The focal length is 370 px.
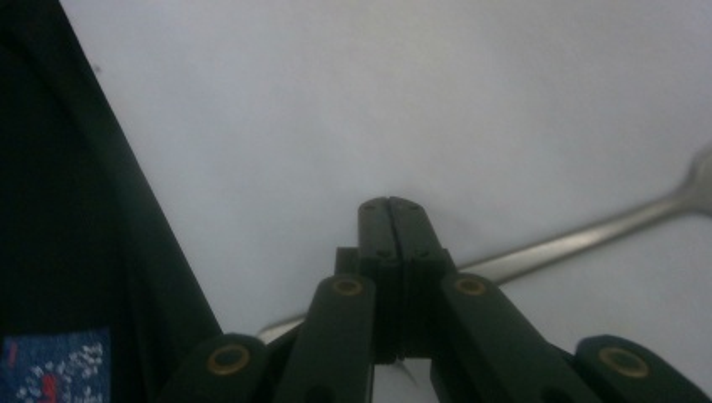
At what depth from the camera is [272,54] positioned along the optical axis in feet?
0.409

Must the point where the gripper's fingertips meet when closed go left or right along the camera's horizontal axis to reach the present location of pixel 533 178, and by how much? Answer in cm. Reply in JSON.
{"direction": "right", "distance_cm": 4.3}

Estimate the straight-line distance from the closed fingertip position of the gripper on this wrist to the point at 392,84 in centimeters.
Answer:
4.4

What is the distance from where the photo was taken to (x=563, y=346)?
0.334 ft

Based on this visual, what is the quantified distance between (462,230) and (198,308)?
9.1 centimetres

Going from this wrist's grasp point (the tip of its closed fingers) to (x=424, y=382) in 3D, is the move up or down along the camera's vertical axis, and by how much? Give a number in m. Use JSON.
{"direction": "down", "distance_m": 0.039}

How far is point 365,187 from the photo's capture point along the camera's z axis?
116 millimetres

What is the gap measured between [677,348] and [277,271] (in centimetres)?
11.4

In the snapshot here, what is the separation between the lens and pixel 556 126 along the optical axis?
0.107 meters

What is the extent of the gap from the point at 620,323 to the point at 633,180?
0.131 feet

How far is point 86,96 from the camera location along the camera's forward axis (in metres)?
0.138

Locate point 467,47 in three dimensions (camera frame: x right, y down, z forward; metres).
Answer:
(0.035, -0.048, 0.113)

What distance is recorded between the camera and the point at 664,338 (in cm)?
9.7

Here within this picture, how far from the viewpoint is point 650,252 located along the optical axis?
0.100 metres

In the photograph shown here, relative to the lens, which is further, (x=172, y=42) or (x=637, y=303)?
(x=172, y=42)

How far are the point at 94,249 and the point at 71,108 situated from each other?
0.055m

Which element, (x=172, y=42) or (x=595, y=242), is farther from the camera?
(x=172, y=42)

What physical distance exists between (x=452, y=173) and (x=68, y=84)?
5.80 inches

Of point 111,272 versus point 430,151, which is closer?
point 430,151

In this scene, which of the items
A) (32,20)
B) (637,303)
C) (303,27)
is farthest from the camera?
(32,20)

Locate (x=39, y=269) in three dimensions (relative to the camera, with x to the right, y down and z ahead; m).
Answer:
(-0.122, 0.026, 0.140)

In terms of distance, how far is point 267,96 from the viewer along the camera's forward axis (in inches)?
4.87

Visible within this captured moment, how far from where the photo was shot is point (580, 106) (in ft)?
0.348

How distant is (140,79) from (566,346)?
16.6 cm

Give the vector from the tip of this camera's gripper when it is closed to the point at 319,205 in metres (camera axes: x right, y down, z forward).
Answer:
(-0.020, -0.005, 0.005)

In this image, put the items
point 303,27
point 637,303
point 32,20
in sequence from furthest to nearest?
point 32,20 > point 303,27 > point 637,303

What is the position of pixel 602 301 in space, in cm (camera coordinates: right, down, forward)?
(6.9, 2.8, 10.1)
